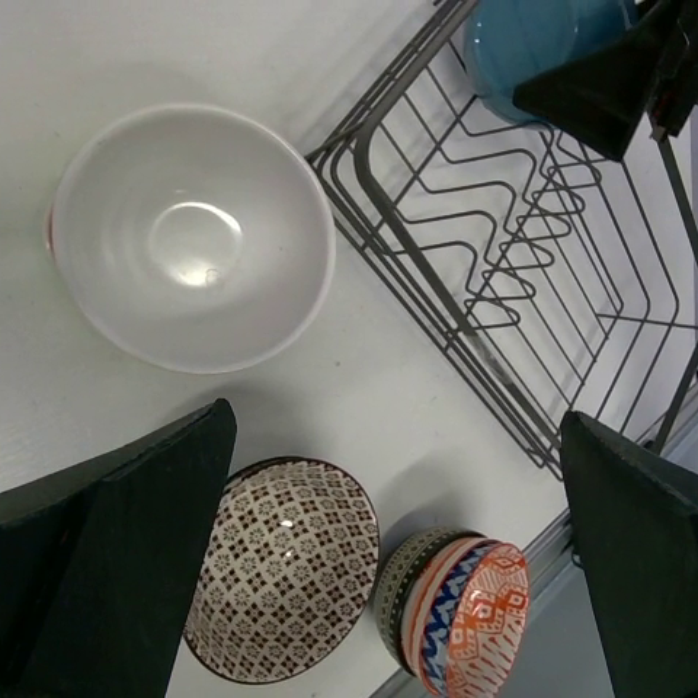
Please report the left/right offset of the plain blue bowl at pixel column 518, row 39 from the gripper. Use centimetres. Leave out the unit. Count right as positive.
+6
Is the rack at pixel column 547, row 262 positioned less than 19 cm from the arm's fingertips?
No.
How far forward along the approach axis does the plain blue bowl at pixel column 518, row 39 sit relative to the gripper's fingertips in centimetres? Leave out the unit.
30
